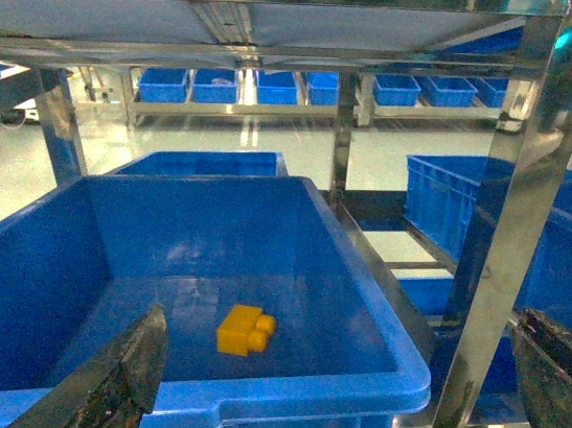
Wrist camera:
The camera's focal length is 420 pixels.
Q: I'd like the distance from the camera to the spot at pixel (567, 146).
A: Maybe 28.0 cm.
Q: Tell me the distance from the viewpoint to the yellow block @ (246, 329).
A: 50.3 cm or so.
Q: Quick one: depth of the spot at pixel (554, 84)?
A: About 26.1 cm.
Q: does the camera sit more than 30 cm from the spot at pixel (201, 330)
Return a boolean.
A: True
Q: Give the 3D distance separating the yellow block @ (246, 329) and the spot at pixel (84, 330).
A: The distance is about 22.6 cm.
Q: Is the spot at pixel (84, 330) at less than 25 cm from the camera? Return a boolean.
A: False
